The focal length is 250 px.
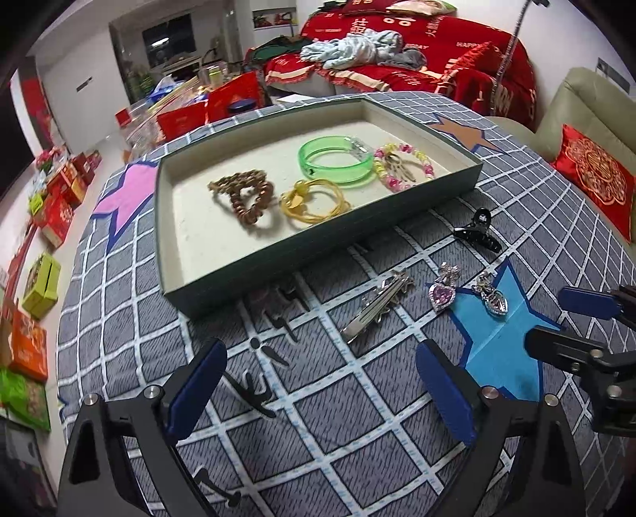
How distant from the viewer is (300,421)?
0.363 feet

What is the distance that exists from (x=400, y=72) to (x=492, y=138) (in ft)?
3.435

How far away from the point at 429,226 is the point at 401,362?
0.112m

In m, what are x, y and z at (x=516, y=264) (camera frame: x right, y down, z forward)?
(0.165, -0.006, 0.159)

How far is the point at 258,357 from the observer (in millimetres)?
130

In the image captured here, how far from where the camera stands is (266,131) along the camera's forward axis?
0.873ft

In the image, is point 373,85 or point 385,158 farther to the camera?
point 373,85

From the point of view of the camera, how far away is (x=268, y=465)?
0.096m

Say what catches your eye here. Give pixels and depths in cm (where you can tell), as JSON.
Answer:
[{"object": "pastel bead bracelet", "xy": [404, 167]}, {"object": "shallow tray", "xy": [223, 274], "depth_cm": 12.8}, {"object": "brown bead bracelet", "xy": [244, 196]}, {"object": "silver hair clip", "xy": [378, 304], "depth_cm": 14.0}, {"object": "green bangle", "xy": [336, 160]}, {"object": "counter", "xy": [357, 397], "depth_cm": 11.7}]

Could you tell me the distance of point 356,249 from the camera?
17.3cm

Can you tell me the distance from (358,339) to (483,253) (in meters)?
0.125

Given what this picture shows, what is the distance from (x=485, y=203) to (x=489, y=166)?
102mm

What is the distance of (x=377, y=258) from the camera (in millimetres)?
167

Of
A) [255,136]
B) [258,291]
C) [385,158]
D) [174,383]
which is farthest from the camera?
[255,136]

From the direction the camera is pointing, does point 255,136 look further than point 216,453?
Yes

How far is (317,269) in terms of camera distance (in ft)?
0.538

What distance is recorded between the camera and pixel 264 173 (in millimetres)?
202

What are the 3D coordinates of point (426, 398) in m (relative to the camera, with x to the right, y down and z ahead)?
(0.059, 0.070, 0.114)
